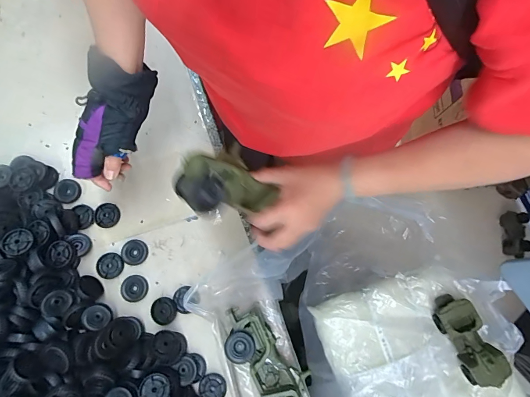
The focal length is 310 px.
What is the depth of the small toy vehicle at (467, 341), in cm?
69.6
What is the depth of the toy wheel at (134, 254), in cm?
54.9
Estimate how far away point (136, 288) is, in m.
0.533
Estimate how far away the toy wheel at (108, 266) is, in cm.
54.8
